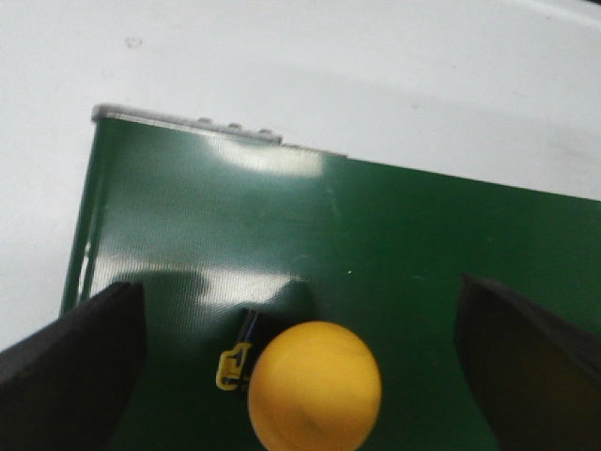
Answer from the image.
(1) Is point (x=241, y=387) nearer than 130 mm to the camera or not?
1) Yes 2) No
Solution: 2)
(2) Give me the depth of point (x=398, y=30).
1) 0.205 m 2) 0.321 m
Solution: 2)
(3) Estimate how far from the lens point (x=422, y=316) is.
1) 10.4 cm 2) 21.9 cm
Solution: 2)
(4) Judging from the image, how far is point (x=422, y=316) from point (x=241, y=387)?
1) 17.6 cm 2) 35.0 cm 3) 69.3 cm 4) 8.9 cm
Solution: 4)
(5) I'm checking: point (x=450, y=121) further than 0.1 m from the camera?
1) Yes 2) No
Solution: 1)
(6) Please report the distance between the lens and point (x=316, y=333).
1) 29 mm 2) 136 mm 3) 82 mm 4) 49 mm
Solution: 2)
